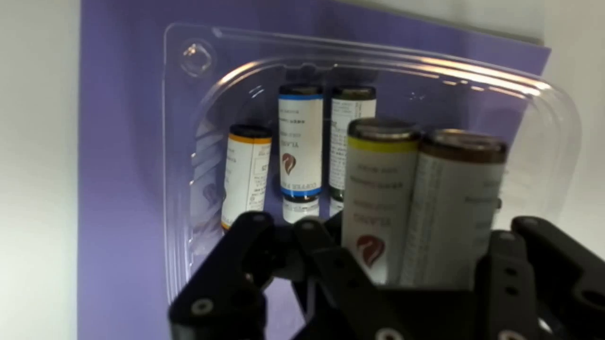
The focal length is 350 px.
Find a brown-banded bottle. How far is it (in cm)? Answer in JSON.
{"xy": [455, 203], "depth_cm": 10.2}
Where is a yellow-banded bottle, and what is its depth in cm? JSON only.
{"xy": [377, 189], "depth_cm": 11.1}
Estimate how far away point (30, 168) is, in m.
0.208
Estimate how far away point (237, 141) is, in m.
0.183
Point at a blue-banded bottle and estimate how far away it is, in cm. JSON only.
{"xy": [300, 141], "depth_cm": 18.2}
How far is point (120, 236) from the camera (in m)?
0.224
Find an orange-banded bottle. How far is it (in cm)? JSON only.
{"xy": [247, 174], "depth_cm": 18.8}
